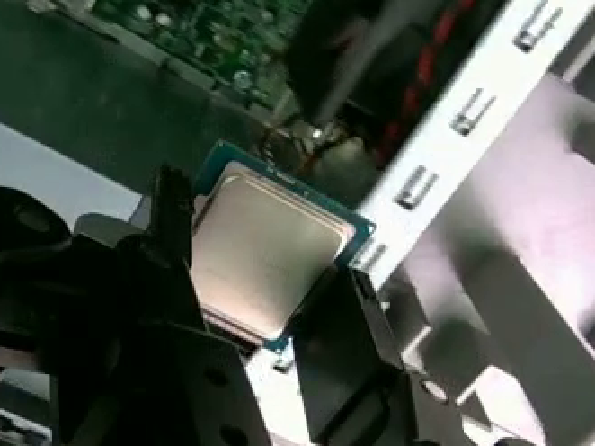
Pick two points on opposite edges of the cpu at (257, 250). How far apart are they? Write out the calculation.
Physical size: about 3.5 cm
Endpoints: (217, 322), (296, 181)
Apparent size = sqrt((296 - 217)^2 + (322 - 181)^2) = 162 px
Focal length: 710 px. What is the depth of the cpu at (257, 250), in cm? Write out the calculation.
Depth = focal length * physical size / apparent size = 710 * 3.5 / 162 = 15.3 cm
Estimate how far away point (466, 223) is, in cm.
36.0
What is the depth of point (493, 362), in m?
0.363
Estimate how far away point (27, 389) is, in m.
0.229
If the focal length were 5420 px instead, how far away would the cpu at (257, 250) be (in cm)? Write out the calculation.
Depth = focal length * physical size / apparent size = 5420 * 3.5 / 162 = 117.1 cm
